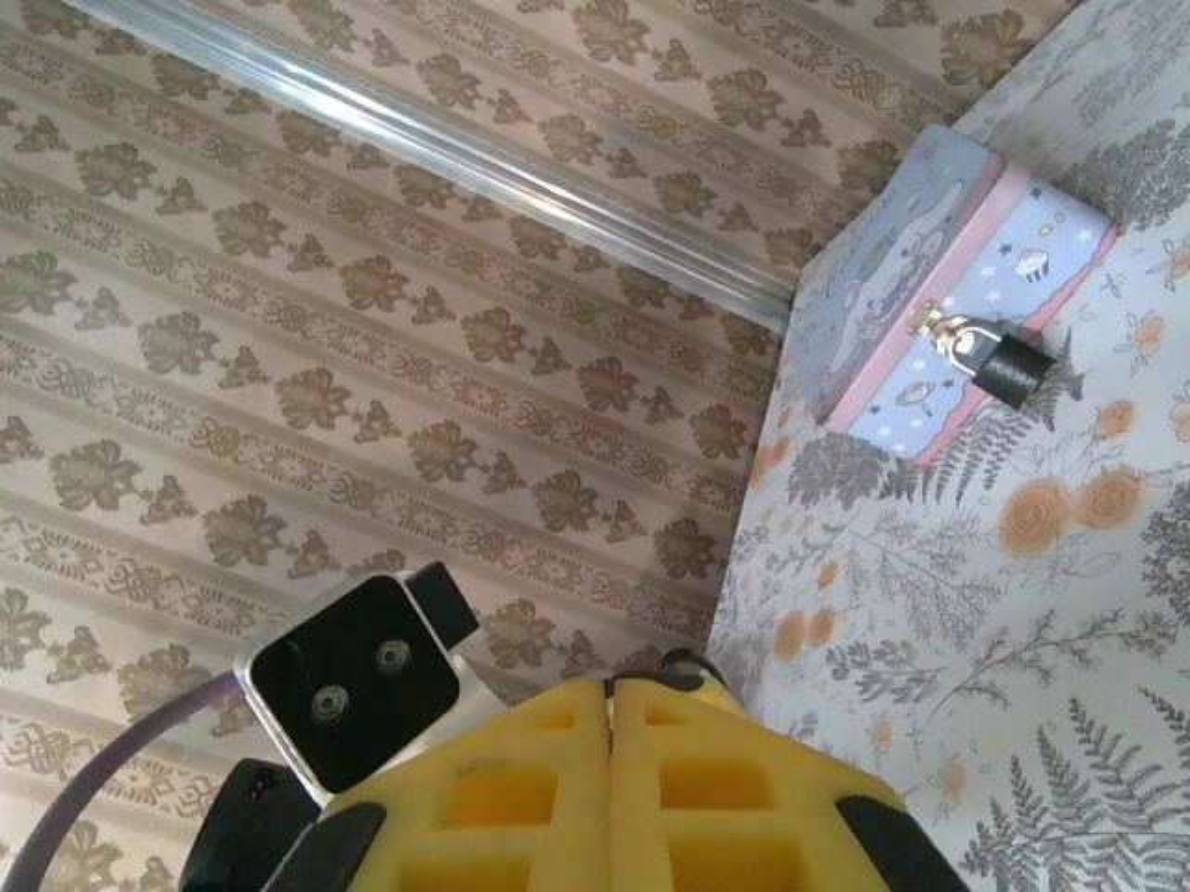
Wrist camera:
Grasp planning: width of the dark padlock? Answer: roughly 2.9 cm
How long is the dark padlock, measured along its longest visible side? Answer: I'd guess 7.3 cm.
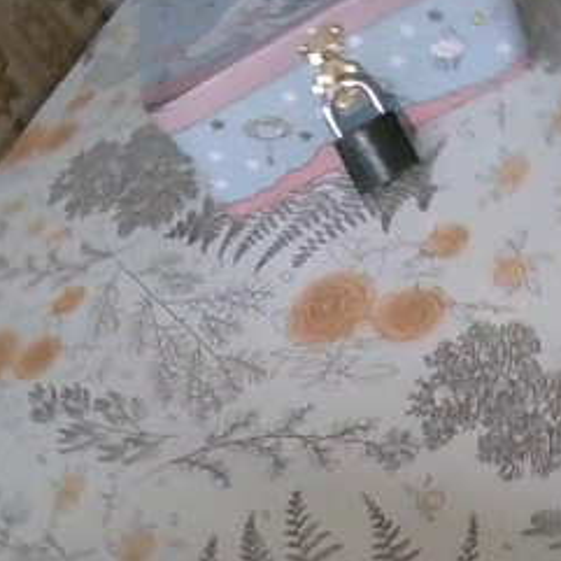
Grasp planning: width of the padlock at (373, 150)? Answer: roughly 3.1 cm
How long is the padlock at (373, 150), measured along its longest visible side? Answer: I'd guess 5.0 cm.
